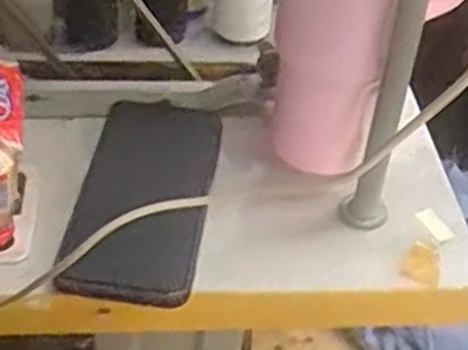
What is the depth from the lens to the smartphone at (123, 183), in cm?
52.2
